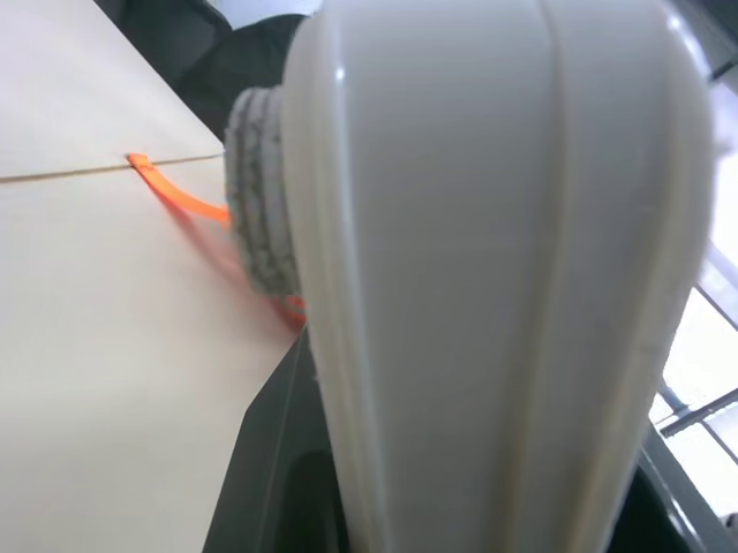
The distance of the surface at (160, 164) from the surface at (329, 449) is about 35 cm.
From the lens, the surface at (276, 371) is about 7 cm away.
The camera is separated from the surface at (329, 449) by 6 cm.
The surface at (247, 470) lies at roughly 6 cm from the camera.
